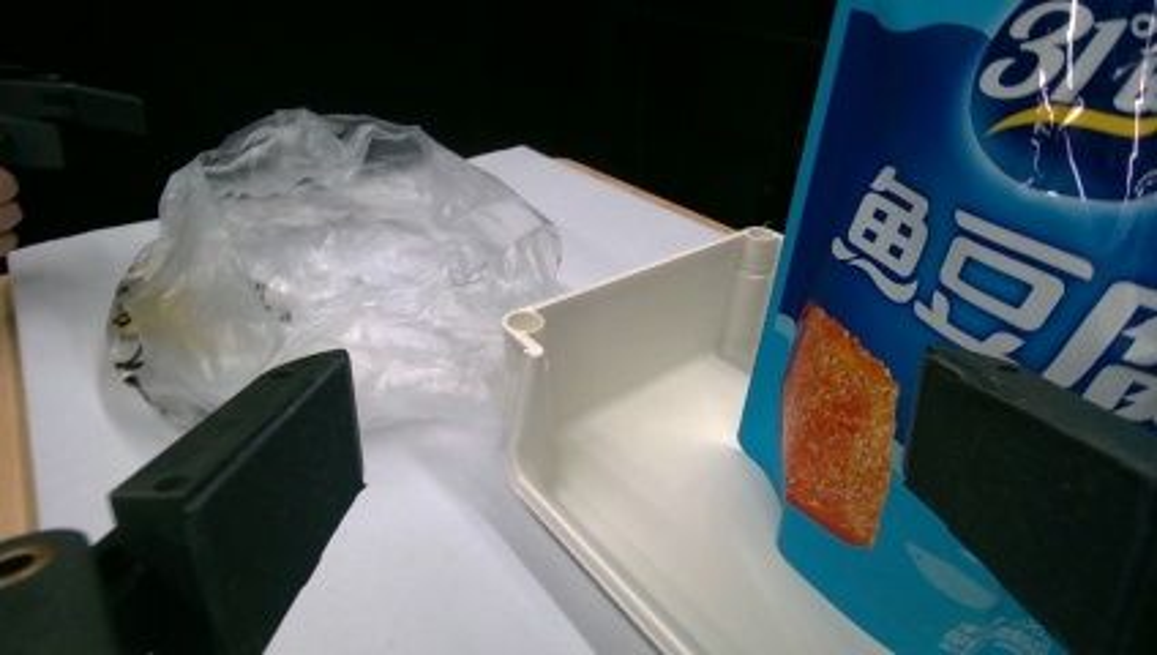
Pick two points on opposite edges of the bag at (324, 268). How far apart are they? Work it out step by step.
Actual span: about 26.5 cm
Edge pixels: (125, 271), (556, 265)
Apparent span = sqrt((556 - 125)^2 + (271 - 265)^2) = 431 px
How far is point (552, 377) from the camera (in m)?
0.296
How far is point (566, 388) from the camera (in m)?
0.305
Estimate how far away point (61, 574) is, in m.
0.049
